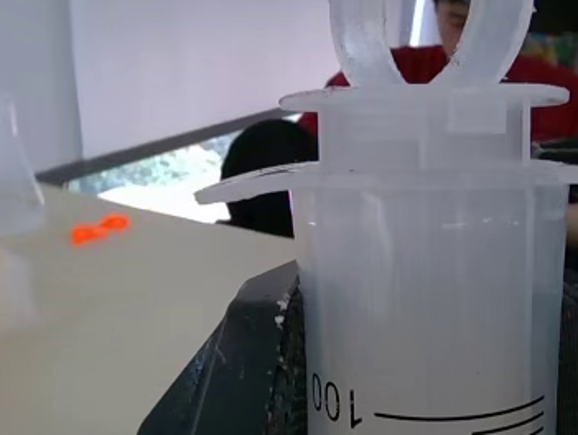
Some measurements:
Query: What's the distance between the surface at <298, 203> and the surface at <465, 96>?
Result: 26 mm
Query: how far away is the surface at <430, 223> from the camera in this shot
Result: 77 mm
Query: Looking at this photo, what's the depth of the surface at <415, 238>?
Result: 78 mm
Query: In this image, is the surface at <17, 190> over 300 mm away from the camera?
Result: yes
Query: Give me the range from the camera to the surface at <437, 320>.
Result: 78 mm
Query: Tell me the distance from the viewpoint to the surface at <298, 203>.
Result: 89 mm
